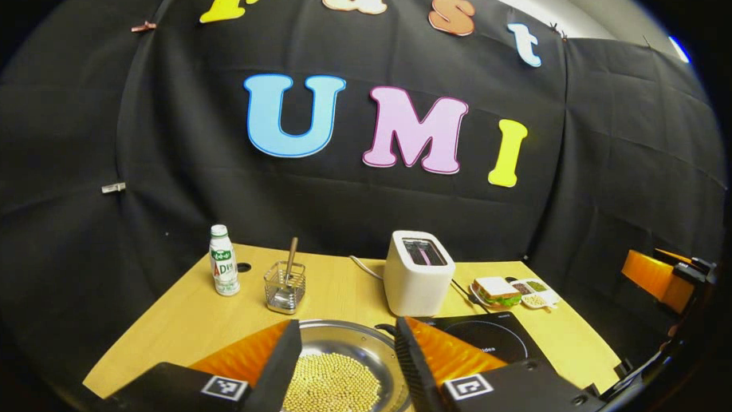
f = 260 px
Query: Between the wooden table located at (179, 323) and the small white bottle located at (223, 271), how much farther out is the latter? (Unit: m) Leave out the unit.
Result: 0.125
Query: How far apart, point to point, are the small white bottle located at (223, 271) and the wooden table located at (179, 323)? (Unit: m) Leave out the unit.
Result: 0.184
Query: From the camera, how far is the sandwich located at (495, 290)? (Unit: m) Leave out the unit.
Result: 0.599
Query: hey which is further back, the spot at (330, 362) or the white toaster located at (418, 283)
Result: white toaster located at (418, 283)
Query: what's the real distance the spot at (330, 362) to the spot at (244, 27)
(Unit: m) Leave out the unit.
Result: 1.151
